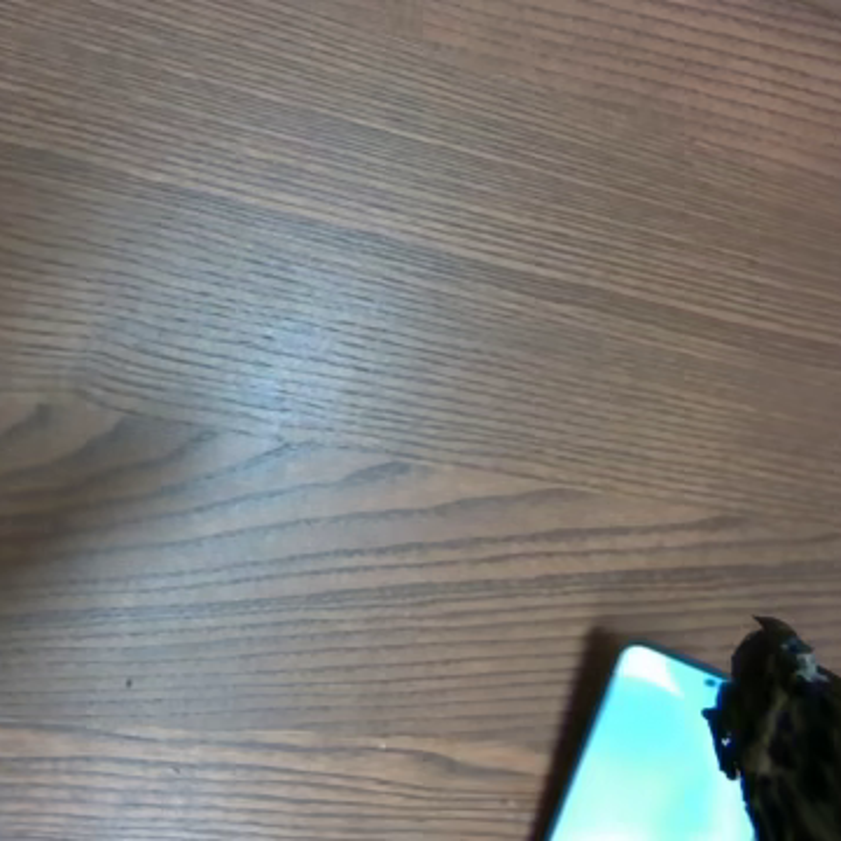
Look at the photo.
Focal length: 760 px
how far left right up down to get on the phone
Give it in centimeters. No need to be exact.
16 right; 25 down
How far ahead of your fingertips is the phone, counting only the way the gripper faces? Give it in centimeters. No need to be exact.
18
